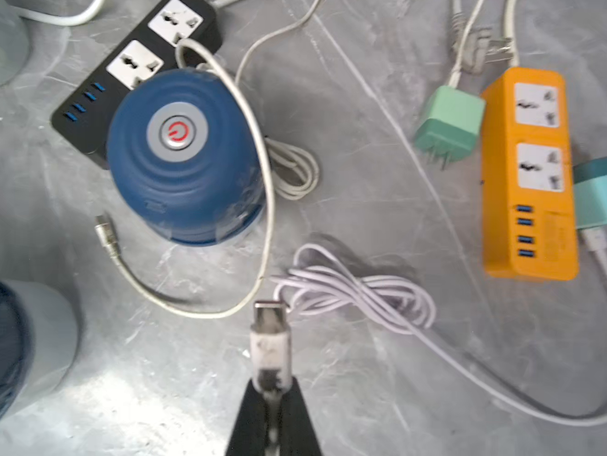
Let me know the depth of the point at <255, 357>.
It's about 0.080 m away.
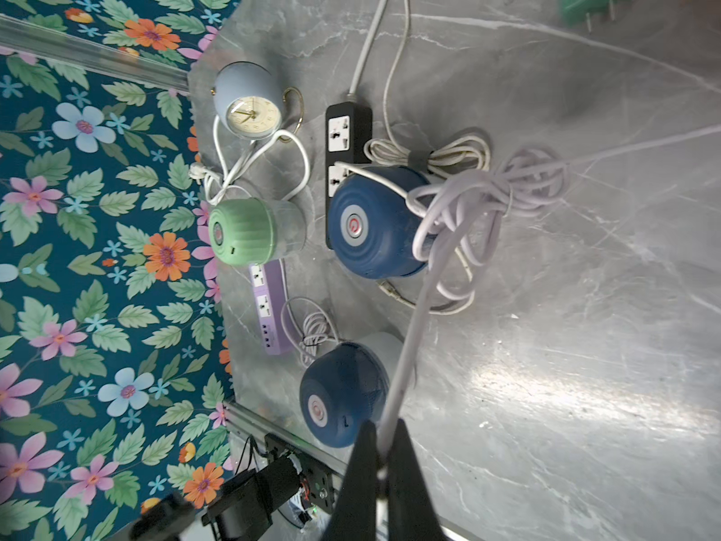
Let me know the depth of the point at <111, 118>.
It's about 0.648 m away.
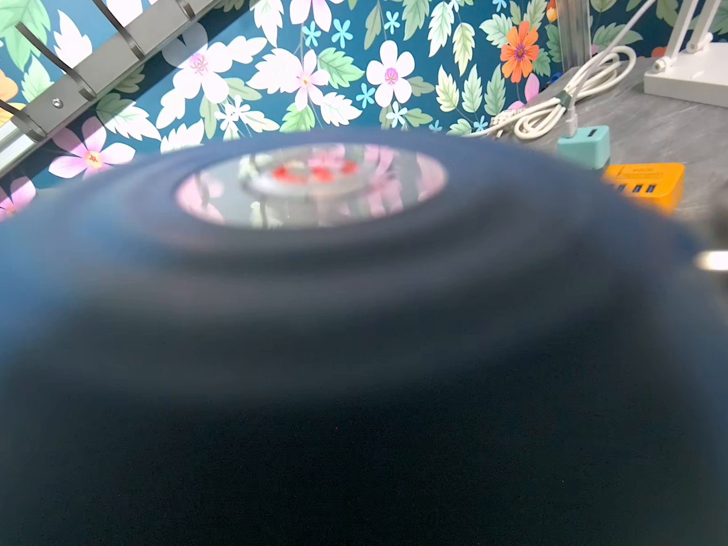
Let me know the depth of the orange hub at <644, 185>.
It's about 0.312 m away.
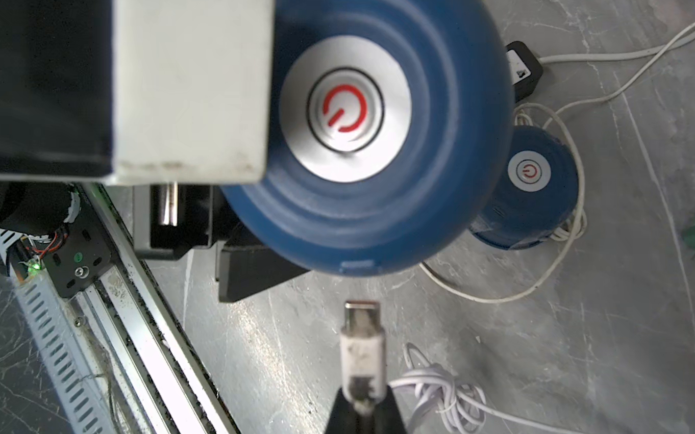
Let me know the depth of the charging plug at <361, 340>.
It's about 0.082 m away.
